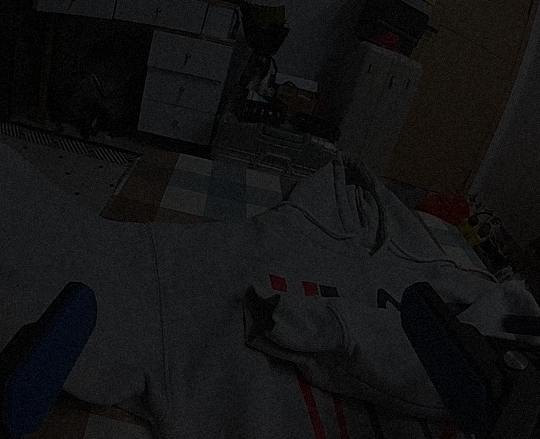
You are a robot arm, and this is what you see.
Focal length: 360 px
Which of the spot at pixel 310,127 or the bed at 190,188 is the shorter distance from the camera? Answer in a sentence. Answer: Comparing the spot at pixel 310,127 and the bed at 190,188, the smaller distance from the camera belongs to the bed at 190,188.
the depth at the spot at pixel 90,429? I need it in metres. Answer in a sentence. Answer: The image puts the spot at pixel 90,429 at a depth of 0.17 m.
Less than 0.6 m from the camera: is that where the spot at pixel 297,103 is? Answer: no
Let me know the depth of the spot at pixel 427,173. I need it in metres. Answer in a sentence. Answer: The scene depth at the spot at pixel 427,173 is 2.07 m.
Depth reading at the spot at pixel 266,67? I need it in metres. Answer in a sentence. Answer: Relative to the camera, the spot at pixel 266,67 sits at a depth of 1.49 m.
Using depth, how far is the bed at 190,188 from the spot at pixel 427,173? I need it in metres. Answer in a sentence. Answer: The straight-line distance between the bed at 190,188 and the spot at pixel 427,173 is 1.96 m.
